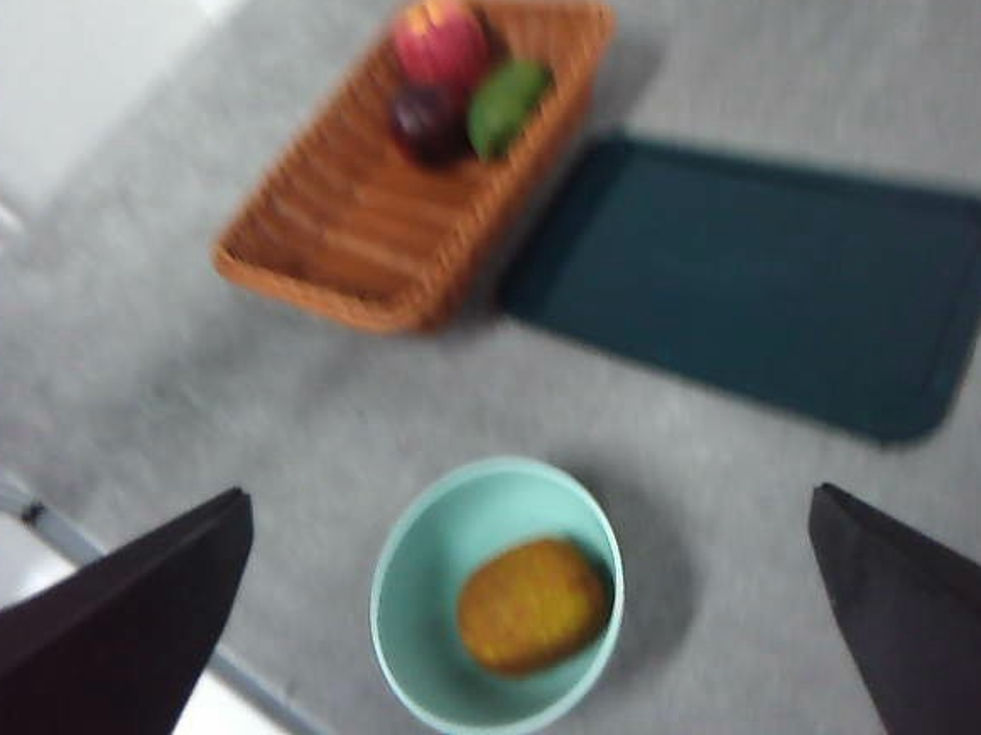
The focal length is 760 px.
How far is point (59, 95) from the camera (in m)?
1.341
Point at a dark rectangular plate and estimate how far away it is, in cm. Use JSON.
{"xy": [769, 279], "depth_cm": 43.9}
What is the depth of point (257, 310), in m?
0.568
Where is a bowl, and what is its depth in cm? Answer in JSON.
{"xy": [419, 632], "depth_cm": 37.5}
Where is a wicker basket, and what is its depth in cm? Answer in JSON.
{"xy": [348, 218], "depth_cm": 57.5}
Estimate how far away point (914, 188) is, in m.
0.439
